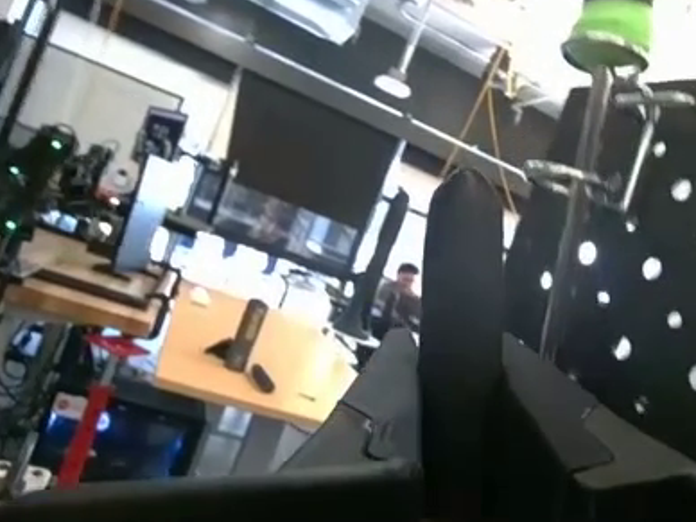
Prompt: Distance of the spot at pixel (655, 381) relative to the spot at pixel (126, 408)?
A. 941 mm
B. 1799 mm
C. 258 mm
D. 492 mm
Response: B

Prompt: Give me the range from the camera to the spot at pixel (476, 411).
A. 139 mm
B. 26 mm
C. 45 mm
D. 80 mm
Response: D

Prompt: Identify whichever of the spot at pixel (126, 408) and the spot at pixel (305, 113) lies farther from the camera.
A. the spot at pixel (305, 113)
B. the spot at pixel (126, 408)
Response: A

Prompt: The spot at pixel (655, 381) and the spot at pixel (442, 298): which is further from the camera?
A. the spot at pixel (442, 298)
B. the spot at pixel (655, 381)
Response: B

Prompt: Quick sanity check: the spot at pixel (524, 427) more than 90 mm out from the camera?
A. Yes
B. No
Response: B

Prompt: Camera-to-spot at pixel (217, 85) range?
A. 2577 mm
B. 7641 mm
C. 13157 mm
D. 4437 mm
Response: D

